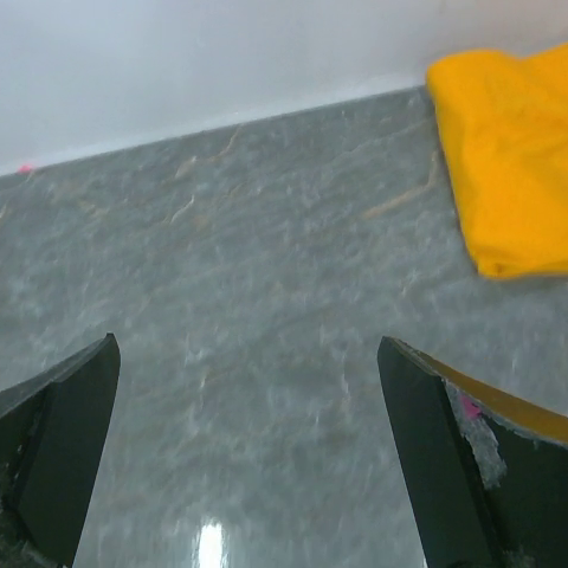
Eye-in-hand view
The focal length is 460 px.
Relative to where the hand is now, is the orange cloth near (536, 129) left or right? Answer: right
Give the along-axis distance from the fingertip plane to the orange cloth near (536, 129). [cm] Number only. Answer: 30.7
